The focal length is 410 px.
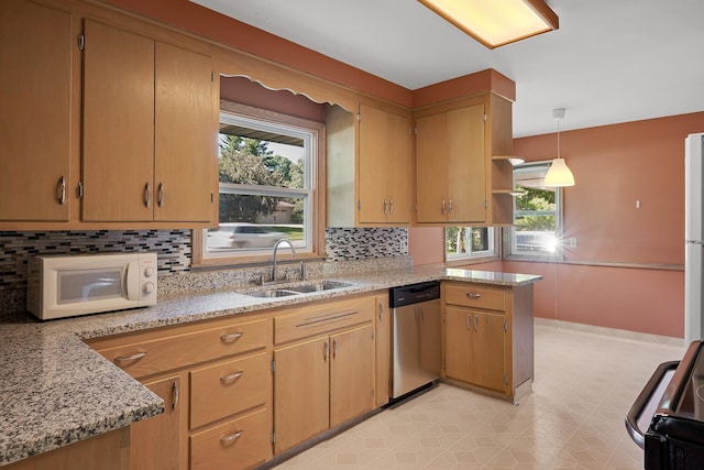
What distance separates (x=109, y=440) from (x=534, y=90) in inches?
157

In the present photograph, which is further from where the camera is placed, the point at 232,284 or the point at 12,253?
the point at 232,284

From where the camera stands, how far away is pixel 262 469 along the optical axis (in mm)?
2252

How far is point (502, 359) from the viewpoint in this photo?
10.2 ft

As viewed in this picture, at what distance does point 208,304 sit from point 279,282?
2.78 ft

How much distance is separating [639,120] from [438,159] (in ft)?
8.92

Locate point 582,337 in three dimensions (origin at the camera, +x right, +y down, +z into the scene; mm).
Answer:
(2701, 1199, 4840)

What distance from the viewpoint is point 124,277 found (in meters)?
1.98

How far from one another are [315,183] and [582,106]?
288 centimetres

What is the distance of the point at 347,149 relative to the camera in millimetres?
3318

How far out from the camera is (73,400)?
3.29 ft

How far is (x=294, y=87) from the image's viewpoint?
283 cm

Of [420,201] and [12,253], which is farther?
[420,201]

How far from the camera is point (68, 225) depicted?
73.5 inches

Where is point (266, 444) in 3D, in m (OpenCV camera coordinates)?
(-0.46, 1.12, 2.21)

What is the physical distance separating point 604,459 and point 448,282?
1519mm

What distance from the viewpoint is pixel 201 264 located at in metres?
2.65

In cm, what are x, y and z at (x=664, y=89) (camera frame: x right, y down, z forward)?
(279, -129, 368)

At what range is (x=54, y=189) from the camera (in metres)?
1.82

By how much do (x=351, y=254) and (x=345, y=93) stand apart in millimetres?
1345

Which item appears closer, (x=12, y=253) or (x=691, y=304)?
(x=12, y=253)

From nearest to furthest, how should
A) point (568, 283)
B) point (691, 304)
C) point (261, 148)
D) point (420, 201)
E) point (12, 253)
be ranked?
point (12, 253), point (691, 304), point (261, 148), point (420, 201), point (568, 283)

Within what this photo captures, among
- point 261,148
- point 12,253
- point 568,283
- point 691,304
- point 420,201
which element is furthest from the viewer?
point 568,283
